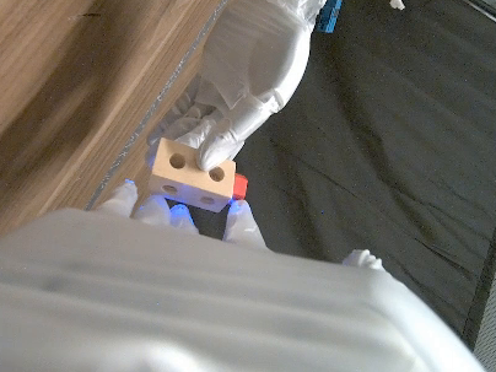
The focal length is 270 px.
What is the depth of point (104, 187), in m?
0.426
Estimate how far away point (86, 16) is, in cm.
25.2
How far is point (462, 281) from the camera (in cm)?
67.3
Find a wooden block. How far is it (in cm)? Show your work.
Pixel: (195, 187)
Endpoints: (154, 164), (232, 189)
Apparent size = √((232 − 154)² + (189 − 164)²) = 82 px
Real size ≈ 6.1 cm
Distance from the camera = focal length × real size ÷ apparent size = 270 × 6.1 ÷ 82 = 20.1 cm
